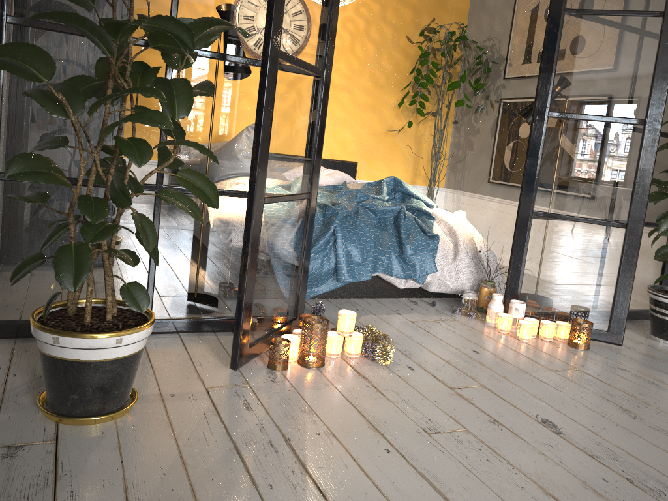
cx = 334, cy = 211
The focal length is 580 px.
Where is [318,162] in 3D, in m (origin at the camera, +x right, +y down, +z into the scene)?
(-0.07, -0.22, 2.67)

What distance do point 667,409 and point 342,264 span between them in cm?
166

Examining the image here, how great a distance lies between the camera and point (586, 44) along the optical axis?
3103 mm

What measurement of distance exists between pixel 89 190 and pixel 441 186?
16.1 ft

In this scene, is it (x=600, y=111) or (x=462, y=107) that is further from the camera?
(x=462, y=107)

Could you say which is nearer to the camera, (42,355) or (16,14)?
(42,355)

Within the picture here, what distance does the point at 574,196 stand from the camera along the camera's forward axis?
10.4 ft

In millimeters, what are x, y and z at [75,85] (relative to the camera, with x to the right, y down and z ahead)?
(-808, -393, 1802)

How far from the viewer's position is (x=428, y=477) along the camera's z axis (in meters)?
1.64

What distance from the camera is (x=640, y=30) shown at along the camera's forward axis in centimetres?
301

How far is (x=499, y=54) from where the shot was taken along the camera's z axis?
18.4 feet

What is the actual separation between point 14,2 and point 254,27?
913 millimetres

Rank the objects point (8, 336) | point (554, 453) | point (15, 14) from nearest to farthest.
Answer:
point (554, 453), point (15, 14), point (8, 336)

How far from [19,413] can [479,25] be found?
5435 millimetres

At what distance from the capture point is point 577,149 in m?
3.15

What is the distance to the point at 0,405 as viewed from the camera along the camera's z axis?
1.79m

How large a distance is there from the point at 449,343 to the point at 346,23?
362 cm

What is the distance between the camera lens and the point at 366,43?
561 centimetres

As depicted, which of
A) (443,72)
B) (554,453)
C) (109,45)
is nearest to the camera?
(109,45)

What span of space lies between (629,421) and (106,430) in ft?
6.10

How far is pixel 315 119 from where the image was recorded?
259 centimetres

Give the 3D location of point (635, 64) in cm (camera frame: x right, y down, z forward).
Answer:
(158, -77, 303)

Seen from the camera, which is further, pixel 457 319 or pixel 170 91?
pixel 457 319
